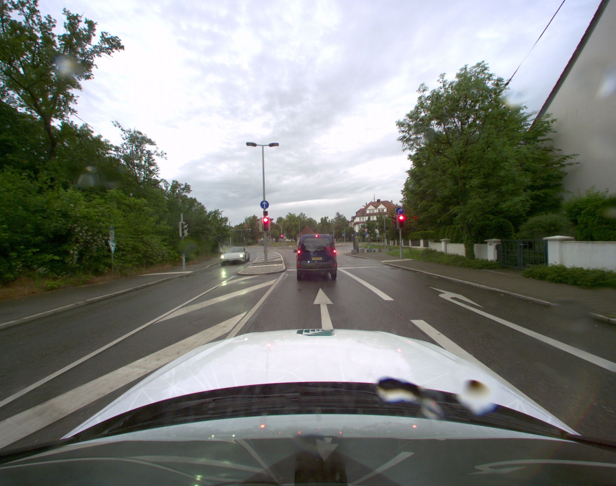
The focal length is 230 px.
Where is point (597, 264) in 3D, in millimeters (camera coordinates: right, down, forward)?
(8269, 650, 6676)

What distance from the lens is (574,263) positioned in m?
7.25

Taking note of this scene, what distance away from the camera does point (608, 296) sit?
5.28m

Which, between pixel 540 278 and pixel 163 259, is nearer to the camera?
pixel 540 278

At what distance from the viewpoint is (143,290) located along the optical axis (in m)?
8.97

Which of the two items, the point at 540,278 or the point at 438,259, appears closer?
the point at 540,278

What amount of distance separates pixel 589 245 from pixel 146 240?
21213 mm

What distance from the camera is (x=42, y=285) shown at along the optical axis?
9.37 metres

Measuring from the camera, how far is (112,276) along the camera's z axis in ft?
41.6

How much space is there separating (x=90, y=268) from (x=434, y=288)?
52.0 ft

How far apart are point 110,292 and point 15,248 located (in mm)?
4958

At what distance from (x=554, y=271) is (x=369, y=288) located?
5753 millimetres

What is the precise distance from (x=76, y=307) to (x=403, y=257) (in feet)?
57.2

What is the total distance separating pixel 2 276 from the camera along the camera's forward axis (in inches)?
350

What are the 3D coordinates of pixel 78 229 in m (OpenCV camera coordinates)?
(-10.29, -0.51, 10.14)

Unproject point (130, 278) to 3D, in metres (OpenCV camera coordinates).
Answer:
(-10.76, 2.13, 13.66)

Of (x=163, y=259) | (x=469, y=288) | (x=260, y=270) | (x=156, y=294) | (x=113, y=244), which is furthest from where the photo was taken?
(x=163, y=259)

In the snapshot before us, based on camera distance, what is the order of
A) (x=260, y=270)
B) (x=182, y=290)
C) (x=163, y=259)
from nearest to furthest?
(x=182, y=290)
(x=260, y=270)
(x=163, y=259)

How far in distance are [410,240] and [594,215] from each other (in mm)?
35165

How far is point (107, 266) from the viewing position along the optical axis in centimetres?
1247

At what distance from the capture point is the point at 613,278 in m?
5.70

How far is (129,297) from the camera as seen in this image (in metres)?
7.58

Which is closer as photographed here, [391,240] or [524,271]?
[524,271]
